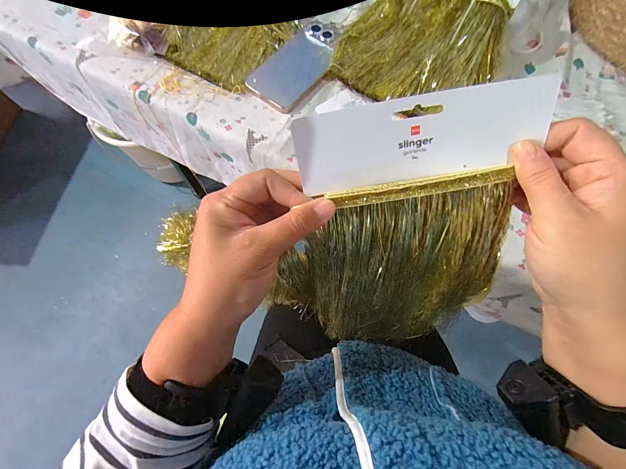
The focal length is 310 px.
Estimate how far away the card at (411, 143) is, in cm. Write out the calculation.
Edges: (295, 158), (553, 116)
Physical size across the view ≈ 17.2 cm
Size in pixels = √((553 - 295)² + (158 - 116)²) = 261 px
Depth = focal length · physical size / size in pixels = 310 · 17.2 / 261 = 20.4 cm
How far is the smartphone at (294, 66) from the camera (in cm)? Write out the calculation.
Edges: (265, 101), (327, 44)
Physical size across the view ≈ 11.4 cm
Size in pixels = √((327 - 265)² + (101 - 44)²) = 84 px
Depth = focal length · physical size / size in pixels = 310 · 11.4 / 84 = 42.1 cm
